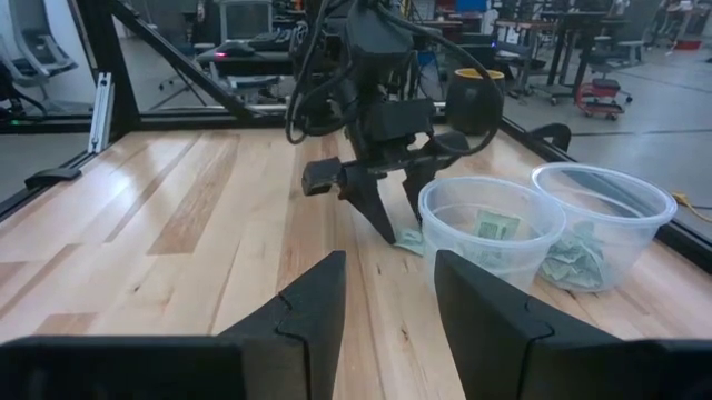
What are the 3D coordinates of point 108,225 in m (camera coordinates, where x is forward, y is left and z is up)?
(0.404, 0.279, -0.026)

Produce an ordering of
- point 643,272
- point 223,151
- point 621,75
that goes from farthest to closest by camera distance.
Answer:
point 621,75 > point 223,151 > point 643,272

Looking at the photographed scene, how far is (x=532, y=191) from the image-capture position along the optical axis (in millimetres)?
293

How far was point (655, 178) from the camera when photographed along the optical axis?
8.303 feet

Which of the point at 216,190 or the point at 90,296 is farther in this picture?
the point at 216,190

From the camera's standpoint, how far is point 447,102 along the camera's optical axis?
68.5 centimetres

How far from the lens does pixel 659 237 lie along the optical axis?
389mm

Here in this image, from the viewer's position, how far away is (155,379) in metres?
0.037

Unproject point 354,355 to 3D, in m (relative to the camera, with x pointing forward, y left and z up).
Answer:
(0.264, 0.002, -0.112)

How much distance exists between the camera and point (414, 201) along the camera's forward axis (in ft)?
1.337

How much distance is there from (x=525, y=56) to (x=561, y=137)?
11.747 feet

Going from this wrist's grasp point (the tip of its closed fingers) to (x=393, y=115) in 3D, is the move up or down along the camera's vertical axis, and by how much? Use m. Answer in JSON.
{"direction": "up", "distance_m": 0.099}

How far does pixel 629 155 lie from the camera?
2.911 m

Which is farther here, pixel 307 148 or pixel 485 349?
pixel 307 148

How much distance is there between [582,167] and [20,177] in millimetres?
702

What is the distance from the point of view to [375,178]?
37.1 cm

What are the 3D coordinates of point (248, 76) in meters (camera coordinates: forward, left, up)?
(1.187, 0.354, 0.414)

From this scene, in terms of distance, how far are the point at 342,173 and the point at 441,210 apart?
0.350ft

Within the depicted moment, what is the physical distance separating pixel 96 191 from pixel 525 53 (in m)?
4.055

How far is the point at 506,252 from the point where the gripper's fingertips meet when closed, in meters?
0.160

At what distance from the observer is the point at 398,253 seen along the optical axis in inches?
14.44

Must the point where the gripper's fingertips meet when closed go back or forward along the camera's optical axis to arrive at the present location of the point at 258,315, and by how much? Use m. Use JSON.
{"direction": "back", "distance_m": 0.042}

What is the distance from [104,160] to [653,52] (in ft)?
17.857

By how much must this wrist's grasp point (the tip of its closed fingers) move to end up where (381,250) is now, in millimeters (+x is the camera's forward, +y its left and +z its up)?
(261, -14, -31)

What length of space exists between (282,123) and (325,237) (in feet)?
1.304

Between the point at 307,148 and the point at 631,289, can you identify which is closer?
the point at 631,289

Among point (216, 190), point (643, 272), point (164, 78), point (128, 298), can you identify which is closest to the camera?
point (128, 298)
